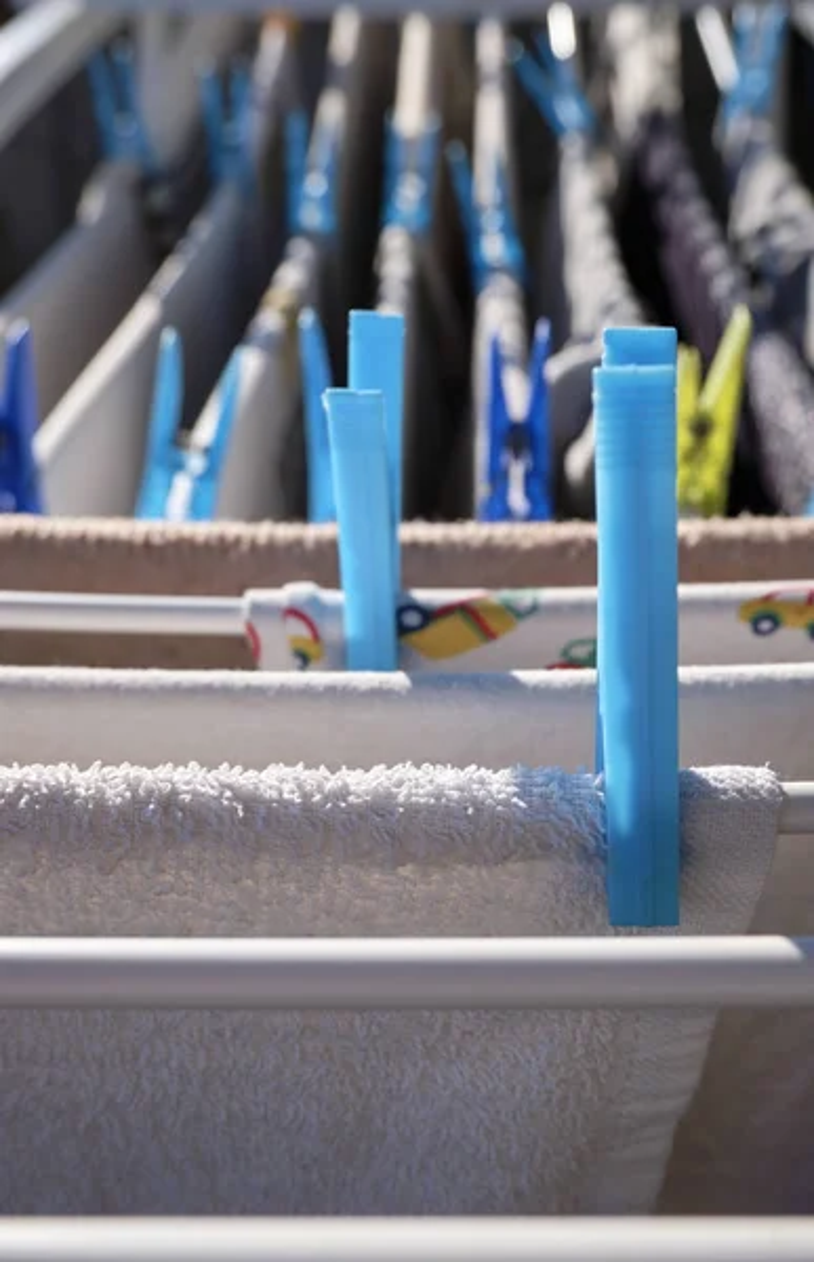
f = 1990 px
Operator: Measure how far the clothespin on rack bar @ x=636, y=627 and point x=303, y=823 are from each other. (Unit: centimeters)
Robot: 5.3 centimeters
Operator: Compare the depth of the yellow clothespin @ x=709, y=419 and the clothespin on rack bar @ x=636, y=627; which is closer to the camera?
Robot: the clothespin on rack bar
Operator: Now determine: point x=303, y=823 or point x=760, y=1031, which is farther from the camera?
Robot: point x=760, y=1031
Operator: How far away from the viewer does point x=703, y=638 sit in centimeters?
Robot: 33.8 centimeters
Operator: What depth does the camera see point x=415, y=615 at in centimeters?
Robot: 33.3 centimeters
